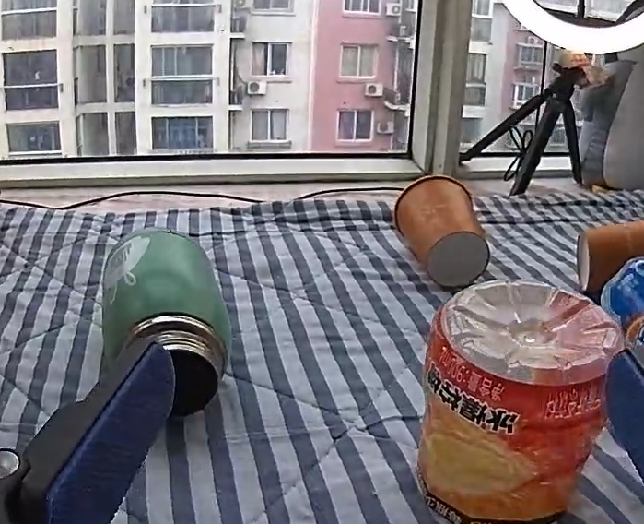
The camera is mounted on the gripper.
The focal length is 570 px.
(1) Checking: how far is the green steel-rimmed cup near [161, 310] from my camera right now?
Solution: 29.4 centimetres
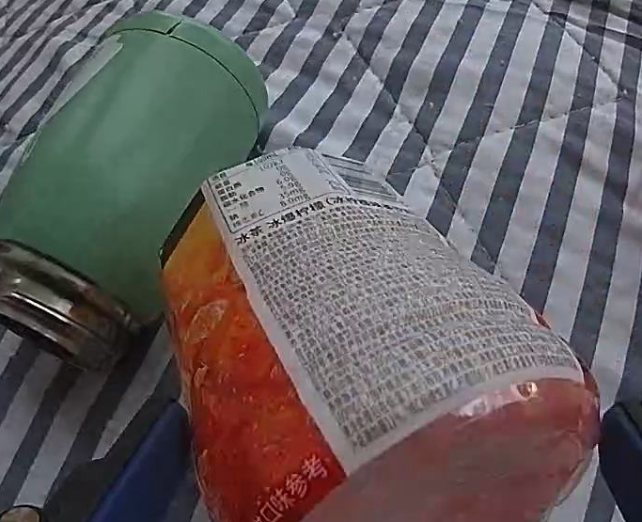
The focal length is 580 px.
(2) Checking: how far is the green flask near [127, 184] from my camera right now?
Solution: 17.7 centimetres
